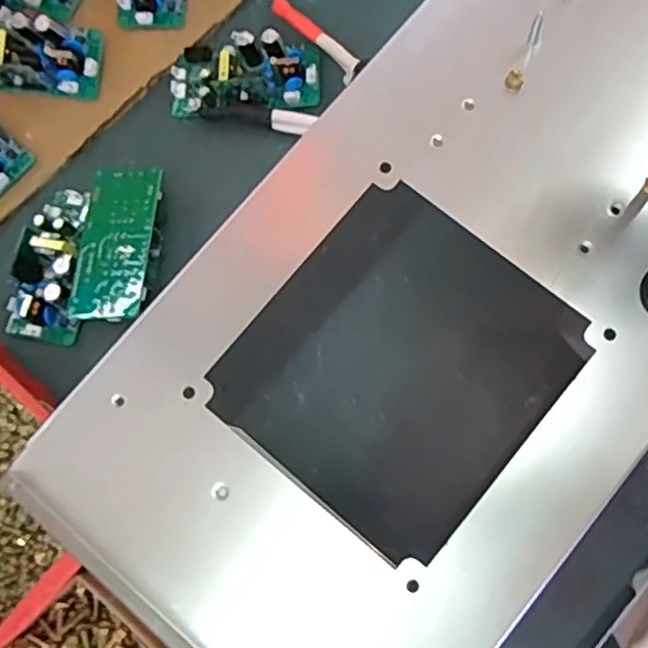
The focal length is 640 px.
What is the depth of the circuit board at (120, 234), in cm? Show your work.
Edge pixels: (128, 169), (102, 320)
Physical span ≈ 11.3 cm
Span in the image = sqrt((128 - 102)^2 + (320 - 169)^2) = 153 px
Distance from the camera = focal length * physical span / span in the image = 640 * 11.3 / 153 = 47.3 cm
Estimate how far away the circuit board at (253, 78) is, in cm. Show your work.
Edge pixels: (169, 76), (320, 66)
Physical span ≈ 11.7 cm
Span in the image = sqrt((320 - 169)^2 + (76 - 66)^2) = 151 px
Distance from the camera = focal length * physical span / span in the image = 640 * 11.7 / 151 = 49.6 cm
